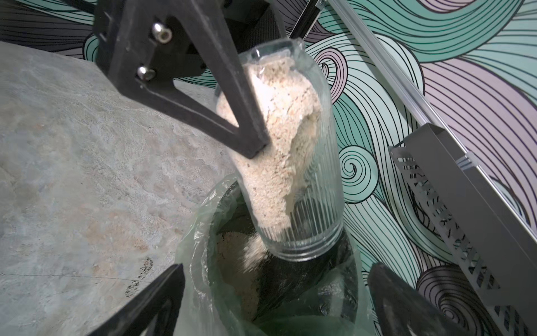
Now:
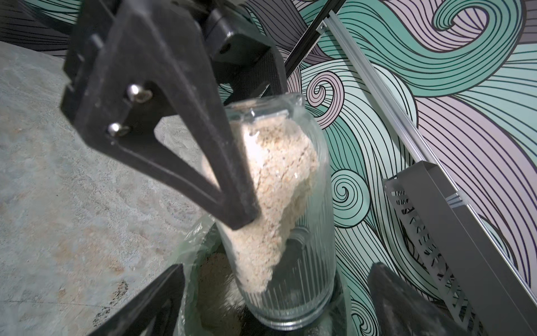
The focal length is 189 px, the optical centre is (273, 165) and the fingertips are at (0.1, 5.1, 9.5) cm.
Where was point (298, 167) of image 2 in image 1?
[302, 102]
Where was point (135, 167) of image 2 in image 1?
[161, 110]
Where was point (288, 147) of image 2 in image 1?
[292, 85]
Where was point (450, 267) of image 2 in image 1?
[461, 228]
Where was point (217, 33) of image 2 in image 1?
out of view
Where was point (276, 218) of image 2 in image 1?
[286, 148]
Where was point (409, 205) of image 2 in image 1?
[418, 171]
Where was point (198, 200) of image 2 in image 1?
[217, 135]
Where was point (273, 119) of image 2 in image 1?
[277, 57]
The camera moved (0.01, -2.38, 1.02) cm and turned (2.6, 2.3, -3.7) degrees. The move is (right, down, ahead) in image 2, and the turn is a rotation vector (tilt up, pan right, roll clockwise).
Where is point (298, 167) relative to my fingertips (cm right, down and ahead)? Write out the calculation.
In image 1: (302, 102)
Lens distortion: small, but non-square pixels can throw off triangulation
Estimated depth ≈ 8.5 cm
Right of the camera = (x - centre x) × depth / focal length = (298 - 273) × 8.5 / 189 = 1.1 cm
Down from the camera = (y - centre y) × depth / focal length = (167 - 165) × 8.5 / 189 = 0.1 cm
Offset = (right, down, depth) - fingertips = (1.1, 0.1, 8.5) - (0.1, 5.1, 9.5) = (1.0, -5.0, -1.0) cm
Between the fingers? no
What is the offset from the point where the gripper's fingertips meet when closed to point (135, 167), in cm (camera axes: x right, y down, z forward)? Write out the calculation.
In image 1: (161, 110)
Lens distortion: small
Without the rotation = (161, 110) rotated by (-2.6, -2.3, 3.7) degrees = (156, 111)
Disparity in y = 111 - 167 = -56 px
Pixels from centre = 111 - 165 = -54 px
Depth = (focal length × move down - pixels from centre × move ahead) / disparity = (189 × (-2.38) - (-54) × 1.02) / (-56) = (-449.82 - (-55.08)) / (-56) = -394.74 / (-56) = 7.0 cm
Right of the camera = (x - centre x) × depth / focal length = (135 - 273) × 7.0 / 189 = -5.1 cm
Down from the camera = (y - centre y) × depth / focal length = (167 - 165) × 7.0 / 189 = 0.1 cm
Offset = (right, down, depth) - fingertips = (-5.1, 0.1, 7.0) - (0.1, 5.1, 9.5) = (-5.2, -5.0, -2.5) cm
Between the fingers? no
